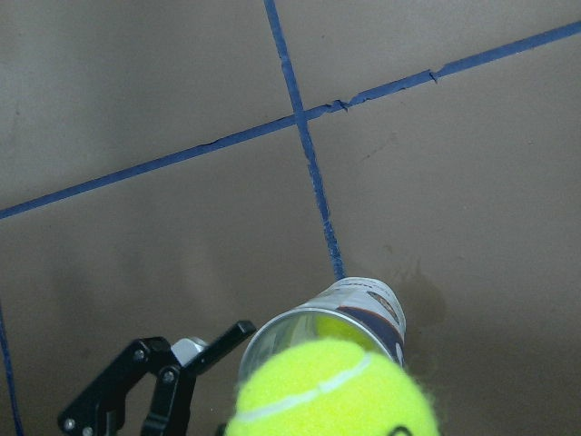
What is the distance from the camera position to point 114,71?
45.9 cm

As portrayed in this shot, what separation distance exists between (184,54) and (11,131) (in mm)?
233

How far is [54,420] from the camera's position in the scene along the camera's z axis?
462 millimetres

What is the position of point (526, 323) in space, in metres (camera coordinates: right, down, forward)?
(0.199, 0.090, 0.354)

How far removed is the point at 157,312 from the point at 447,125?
0.337 meters

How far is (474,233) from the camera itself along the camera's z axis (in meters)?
0.366

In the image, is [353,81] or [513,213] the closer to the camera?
[513,213]

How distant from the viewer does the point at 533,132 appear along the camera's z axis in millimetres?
357

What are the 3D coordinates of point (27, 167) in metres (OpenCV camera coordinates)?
(-0.304, -0.056, 0.482)

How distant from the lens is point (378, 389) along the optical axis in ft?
0.443

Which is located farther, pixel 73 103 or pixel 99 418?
pixel 73 103

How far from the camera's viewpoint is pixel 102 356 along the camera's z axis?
45.0 cm

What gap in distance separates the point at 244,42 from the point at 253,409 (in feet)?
1.237

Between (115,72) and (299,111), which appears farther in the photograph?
(115,72)

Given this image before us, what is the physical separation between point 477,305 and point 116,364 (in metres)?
0.290

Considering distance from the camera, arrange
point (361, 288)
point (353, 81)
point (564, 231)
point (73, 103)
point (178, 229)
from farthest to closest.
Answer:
point (73, 103) > point (178, 229) > point (353, 81) > point (564, 231) > point (361, 288)

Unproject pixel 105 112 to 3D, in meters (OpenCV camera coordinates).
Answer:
(-0.204, -0.114, 0.460)

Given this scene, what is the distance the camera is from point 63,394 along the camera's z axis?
460mm

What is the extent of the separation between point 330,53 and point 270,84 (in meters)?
0.066

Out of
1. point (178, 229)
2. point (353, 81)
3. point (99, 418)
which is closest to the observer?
point (99, 418)

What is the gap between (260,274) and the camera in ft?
1.349

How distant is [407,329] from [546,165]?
184mm

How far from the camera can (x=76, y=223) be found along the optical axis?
464 mm
